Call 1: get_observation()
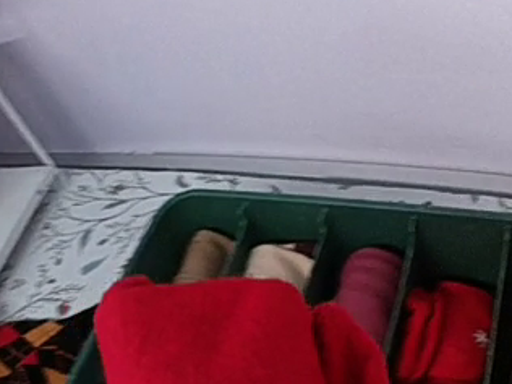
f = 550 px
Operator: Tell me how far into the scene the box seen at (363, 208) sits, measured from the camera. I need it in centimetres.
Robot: 35.1 cm
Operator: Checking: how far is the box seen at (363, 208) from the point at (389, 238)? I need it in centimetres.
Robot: 2.8 cm
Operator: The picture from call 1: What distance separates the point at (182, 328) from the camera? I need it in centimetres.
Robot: 8.9 cm
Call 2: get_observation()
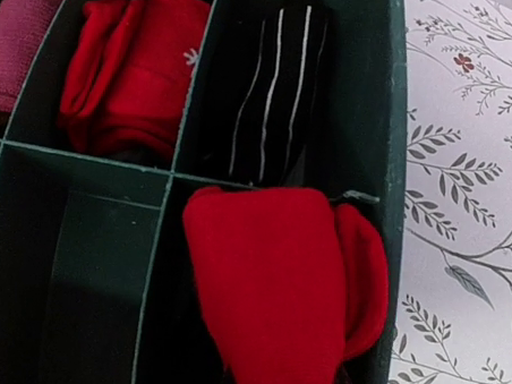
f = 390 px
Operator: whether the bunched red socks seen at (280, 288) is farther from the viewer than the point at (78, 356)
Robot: no
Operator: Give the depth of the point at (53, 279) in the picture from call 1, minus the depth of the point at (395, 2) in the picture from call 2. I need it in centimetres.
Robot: 39.5 cm
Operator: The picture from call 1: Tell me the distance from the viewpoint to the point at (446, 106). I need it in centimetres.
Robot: 42.2 cm
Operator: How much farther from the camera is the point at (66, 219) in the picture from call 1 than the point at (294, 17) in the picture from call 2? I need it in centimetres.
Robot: 41.1 cm
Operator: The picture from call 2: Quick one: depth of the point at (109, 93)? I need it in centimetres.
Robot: 13.9 cm
